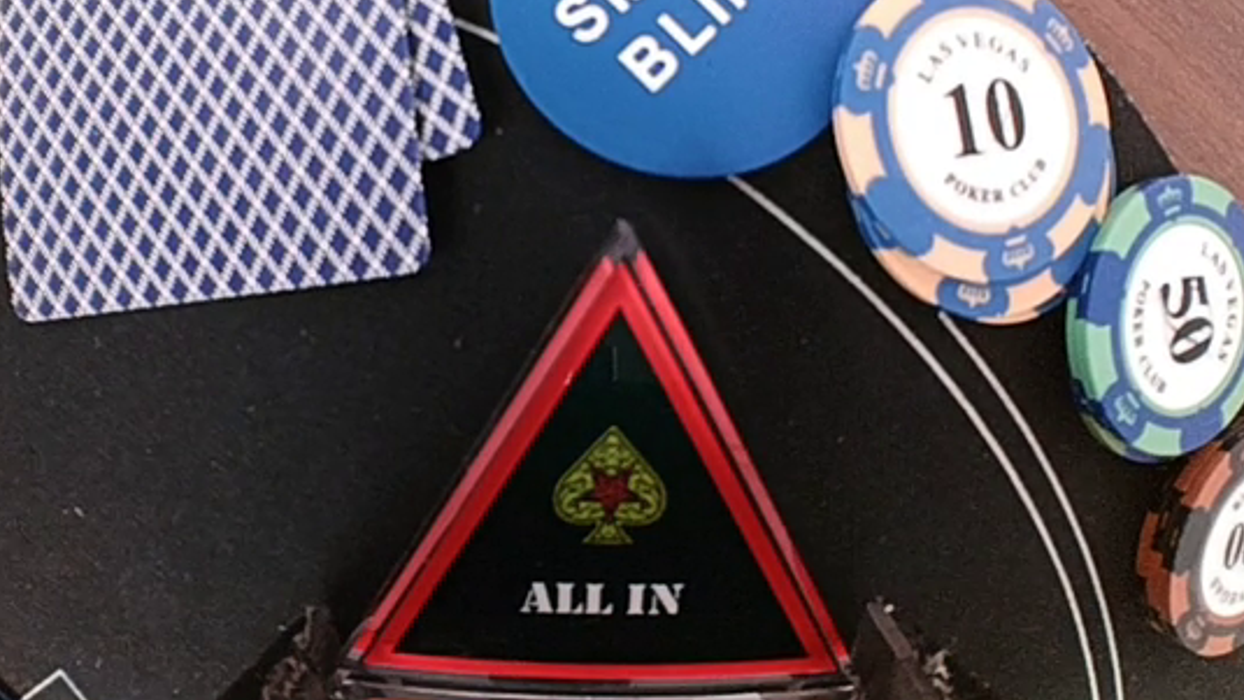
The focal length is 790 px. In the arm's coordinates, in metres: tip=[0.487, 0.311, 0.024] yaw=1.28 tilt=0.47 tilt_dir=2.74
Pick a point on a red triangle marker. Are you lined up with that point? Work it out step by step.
Red triangle marker: pixel (605, 570)
Where the gripper would land: (605, 662)
Gap right in the picture: about 0.000 m
Gap up in the picture: about 0.015 m
Picture right, in the arm's axes = (cos(yaw), sin(yaw)) = (cos(1.28), sin(1.28)) = (0.287, 0.958)
Picture up, in the arm's axes = (-sin(yaw), cos(yaw)) = (-0.958, 0.287)
Move = gap right * picture right + gap up * picture up = 0.000 * (0.287, 0.958) + 0.015 * (-0.958, 0.287) = (-0.014, 0.004) m
New position = tip + move = (0.487, 0.311) + (-0.014, 0.004) = (0.473, 0.315) m
Length of the move = sqrt((-0.014)^2 + 0.004^2) = 0.015 m
Lined up (within 0.02 m)? 0.015 < 0.02, so yes
